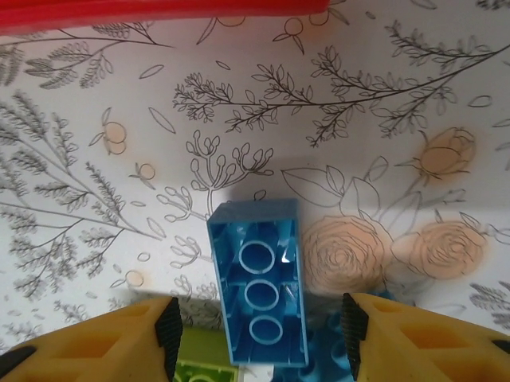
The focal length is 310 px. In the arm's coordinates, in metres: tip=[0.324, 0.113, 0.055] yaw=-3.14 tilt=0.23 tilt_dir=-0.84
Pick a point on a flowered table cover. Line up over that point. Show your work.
Flowered table cover: at (398, 119)
Where the gripper would land: (269, 273)
Offset right in the image ≈ 0.045 m
Offset up in the image ≈ 0.054 m
Image right, in the arm's axes = (cos(yaw), sin(yaw)) = (cos(-3.14), sin(-3.14)) = (-1.000, -0.002)
Image up, in the arm's axes = (-sin(yaw), cos(yaw)) = (0.002, -1.000)
Move = offset right * image right + offset up * image up = 0.045 * (-1.000, -0.002) + 0.054 * (0.002, -1.000) = (-0.045, -0.054) m
Goal = tip + move = (0.324, 0.113) + (-0.045, -0.054) = (0.279, 0.059) m
Length of the move = sqrt((-0.045)^2 + (-0.054)^2) = 0.070 m
Already lined up (within 0.02 m)? 0.070 >= 0.02, so no
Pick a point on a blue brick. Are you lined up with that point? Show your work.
Blue brick: at (256, 287)
Where the gripper would land: (269, 273)
Offset right in the image ≈ -0.005 m
Offset up in the image ≈ -0.009 m
Image right, in the arm's axes = (cos(yaw), sin(yaw)) = (cos(-3.14), sin(-3.14)) = (-1.000, -0.002)
Image up, in the arm's axes = (-sin(yaw), cos(yaw)) = (0.002, -1.000)
Move = offset right * image right + offset up * image up = -0.005 * (-1.000, -0.002) + (-0.009) * (0.002, -1.000) = (0.005, 0.009) m
Goal = tip + move = (0.324, 0.113) + (0.005, 0.009) = (0.329, 0.122) m
Length of the move = sqrt(0.005^2 + 0.009^2) = 0.010 m
Lined up (within 0.02 m)? 0.010 < 0.02, so yes
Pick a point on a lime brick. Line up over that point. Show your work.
Lime brick: at (203, 362)
Where the gripper would land: (269, 273)
Offset right in the image ≈ -0.029 m
Offset up in the image ≈ -0.046 m
Image right, in the arm's axes = (cos(yaw), sin(yaw)) = (cos(-3.14), sin(-3.14)) = (-1.000, -0.002)
Image up, in the arm's axes = (-sin(yaw), cos(yaw)) = (0.002, -1.000)
Move = offset right * image right + offset up * image up = -0.029 * (-1.000, -0.002) + (-0.046) * (0.002, -1.000) = (0.029, 0.046) m
Goal = tip + move = (0.324, 0.113) + (0.029, 0.046) = (0.353, 0.159) m
Length of the move = sqrt(0.029^2 + 0.046^2) = 0.054 m
Already lined up (within 0.02 m)? 0.054 >= 0.02, so no
